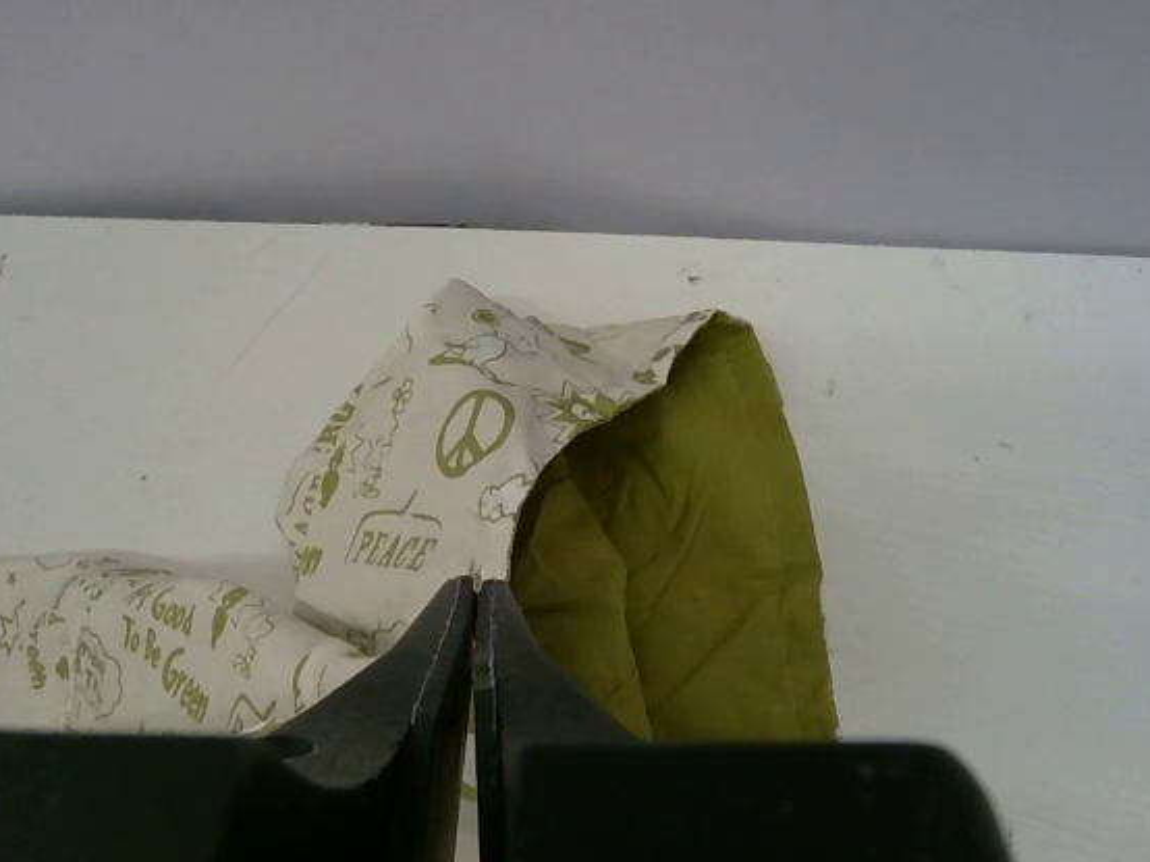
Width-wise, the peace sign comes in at 3 centimetres.
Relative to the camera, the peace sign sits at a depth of 24 centimetres.
